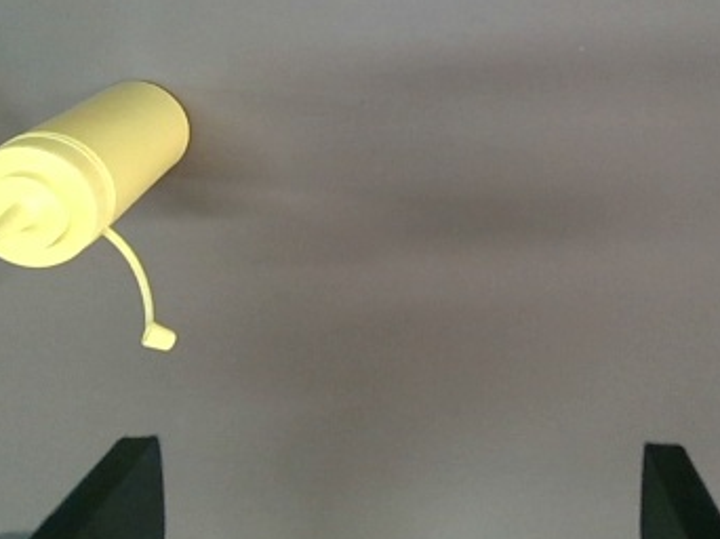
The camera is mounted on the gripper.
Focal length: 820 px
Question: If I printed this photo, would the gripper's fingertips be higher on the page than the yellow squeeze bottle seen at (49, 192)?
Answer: no

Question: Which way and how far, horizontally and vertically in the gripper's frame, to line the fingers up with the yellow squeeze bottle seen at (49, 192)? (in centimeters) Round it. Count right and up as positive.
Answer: [-18, 2]

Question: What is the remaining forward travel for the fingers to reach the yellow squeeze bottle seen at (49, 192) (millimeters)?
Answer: 215

